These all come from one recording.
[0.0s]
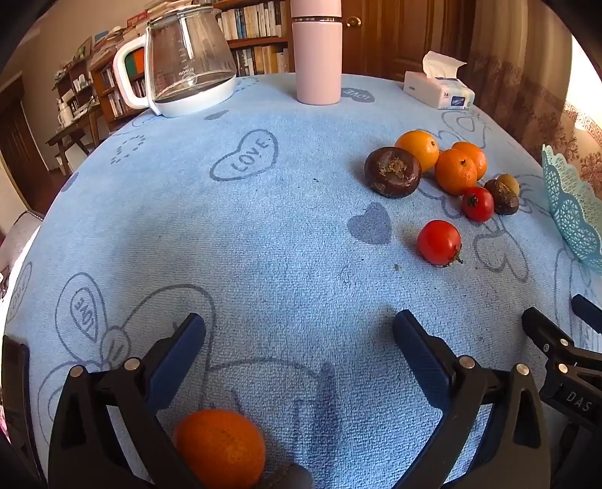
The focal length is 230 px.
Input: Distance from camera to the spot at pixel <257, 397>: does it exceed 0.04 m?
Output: Yes.
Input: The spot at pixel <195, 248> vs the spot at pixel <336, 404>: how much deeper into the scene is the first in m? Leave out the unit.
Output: 0.052
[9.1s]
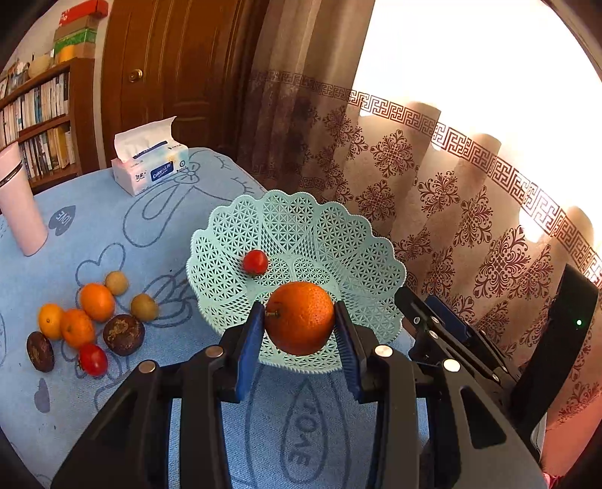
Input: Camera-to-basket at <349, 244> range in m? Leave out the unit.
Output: 0.286
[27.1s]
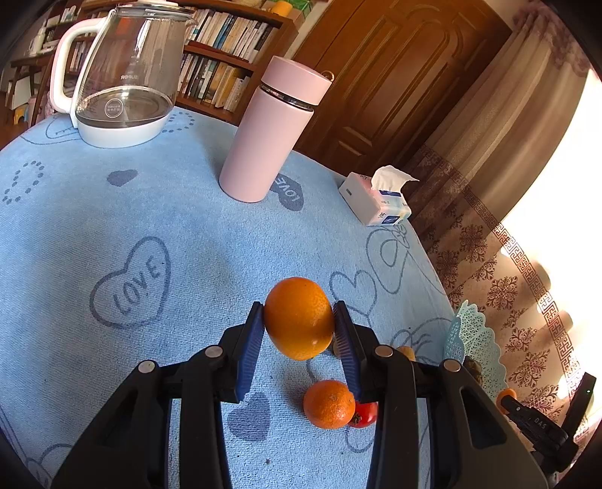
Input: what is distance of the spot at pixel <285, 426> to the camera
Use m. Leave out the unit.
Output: 0.128
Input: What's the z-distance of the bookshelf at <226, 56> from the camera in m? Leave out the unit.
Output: 0.715
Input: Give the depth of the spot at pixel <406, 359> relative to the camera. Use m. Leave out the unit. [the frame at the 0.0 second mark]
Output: 0.087
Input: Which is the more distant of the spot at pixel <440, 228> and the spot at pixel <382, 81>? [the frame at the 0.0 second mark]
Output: spot at pixel <382, 81>
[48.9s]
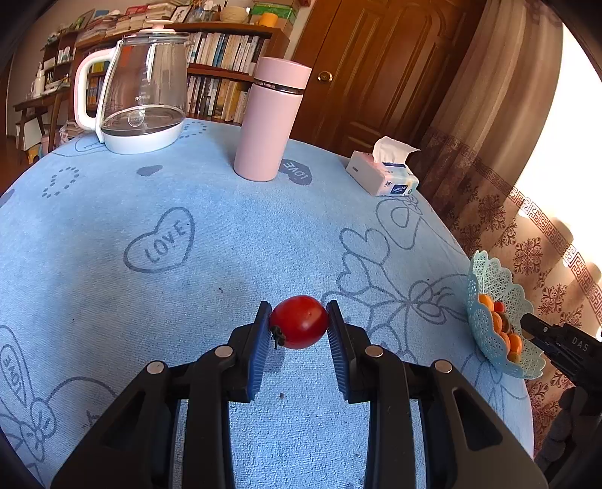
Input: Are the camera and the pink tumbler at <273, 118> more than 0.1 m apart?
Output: Yes.
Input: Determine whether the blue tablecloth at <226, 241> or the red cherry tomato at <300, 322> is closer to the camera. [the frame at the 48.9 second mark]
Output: red cherry tomato
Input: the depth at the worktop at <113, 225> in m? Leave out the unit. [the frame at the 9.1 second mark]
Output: 0.244
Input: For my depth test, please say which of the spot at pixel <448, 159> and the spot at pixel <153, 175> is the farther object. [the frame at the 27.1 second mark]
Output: spot at pixel <448, 159>
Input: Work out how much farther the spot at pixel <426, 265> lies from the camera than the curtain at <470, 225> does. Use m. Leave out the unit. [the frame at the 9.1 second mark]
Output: 0.182
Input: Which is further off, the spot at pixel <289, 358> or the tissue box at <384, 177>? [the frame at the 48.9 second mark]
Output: tissue box at <384, 177>
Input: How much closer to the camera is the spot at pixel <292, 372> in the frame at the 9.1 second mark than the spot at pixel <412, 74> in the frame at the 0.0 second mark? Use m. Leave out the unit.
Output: 0.113
